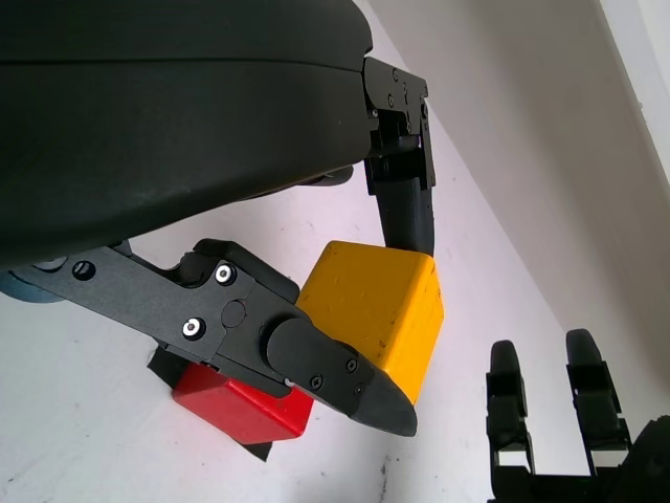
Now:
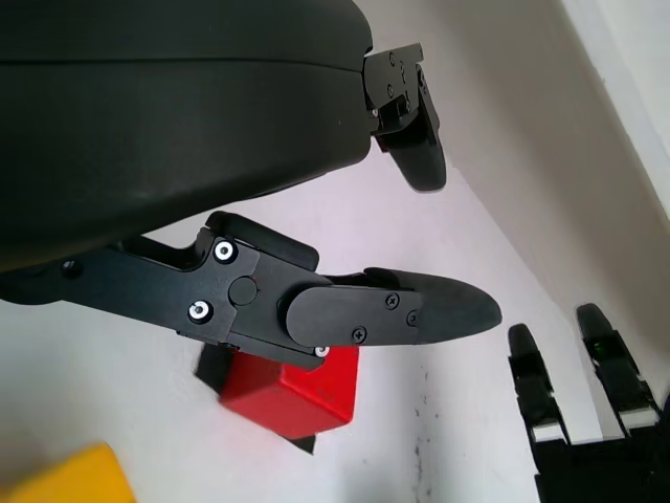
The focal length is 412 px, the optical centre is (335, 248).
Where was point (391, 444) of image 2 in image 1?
[355, 460]
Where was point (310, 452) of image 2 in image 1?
[263, 459]
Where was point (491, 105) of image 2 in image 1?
[512, 122]
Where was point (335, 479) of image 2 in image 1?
[287, 489]
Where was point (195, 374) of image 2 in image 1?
[148, 367]
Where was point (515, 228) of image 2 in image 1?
[525, 251]
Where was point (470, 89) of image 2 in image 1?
[492, 103]
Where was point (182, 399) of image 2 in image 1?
[131, 390]
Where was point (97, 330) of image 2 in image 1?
[50, 310]
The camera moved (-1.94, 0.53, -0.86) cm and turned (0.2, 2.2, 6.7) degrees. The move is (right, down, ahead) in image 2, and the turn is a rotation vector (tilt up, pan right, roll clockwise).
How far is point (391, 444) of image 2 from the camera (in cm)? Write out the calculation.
In image 1: (355, 460)
Lens distortion: small
Without the rotation = (355, 460) rotated by (-0.2, -2.2, -6.7) degrees = (364, 458)
Parallax in x = 364 - 391 = -27 px
Pixels from centre = 364 - 335 = 29 px
Depth = (focal length × move right - pixels from centre × move ahead) / parallax = (412 × (-1.94) - 29 × (-0.86)) / (-27) = (-799.28 - (-24.94)) / (-27) = -774.34 / (-27) = 28.7 cm
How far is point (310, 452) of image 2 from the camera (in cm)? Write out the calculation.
In image 1: (263, 459)
Lens distortion: small
Without the rotation = (263, 459) rotated by (-0.2, -2.2, -6.7) degrees = (272, 470)
Parallax in x = 272 - 310 = -38 px
Pixels from centre = 272 - 335 = -63 px
Depth = (focal length × move right - pixels from centre × move ahead) / parallax = (412 × (-1.94) - (-63) × (-0.86)) / (-38) = (-799.28 - 54.18) / (-38) = -853.46 / (-38) = 22.5 cm
